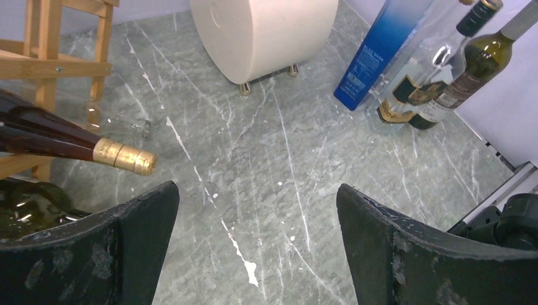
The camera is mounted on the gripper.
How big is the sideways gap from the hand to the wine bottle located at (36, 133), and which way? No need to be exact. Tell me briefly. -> Roughly 24 cm to the left.
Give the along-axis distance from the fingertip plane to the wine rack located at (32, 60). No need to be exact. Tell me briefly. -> The wine rack is 17 cm ahead.
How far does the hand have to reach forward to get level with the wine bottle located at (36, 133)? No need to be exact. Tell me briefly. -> 12 cm along the approach axis.
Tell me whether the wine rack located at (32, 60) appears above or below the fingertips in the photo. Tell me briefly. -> In the photo, the wine rack located at (32, 60) is above the fingertips.
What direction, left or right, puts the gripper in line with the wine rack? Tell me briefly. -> Pretty sure it's left.
